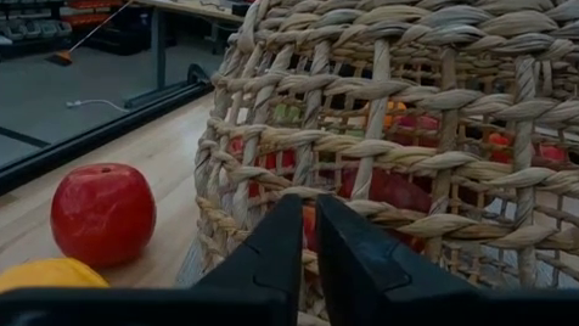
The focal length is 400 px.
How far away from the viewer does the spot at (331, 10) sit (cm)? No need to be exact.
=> about 17 cm
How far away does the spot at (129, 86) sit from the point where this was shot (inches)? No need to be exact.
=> about 117 in
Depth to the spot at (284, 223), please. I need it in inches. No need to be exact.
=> about 3 in
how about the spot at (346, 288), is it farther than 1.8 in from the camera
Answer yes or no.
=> yes
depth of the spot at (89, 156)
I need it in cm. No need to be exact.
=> about 44 cm
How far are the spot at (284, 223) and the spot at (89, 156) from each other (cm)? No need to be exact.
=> about 42 cm
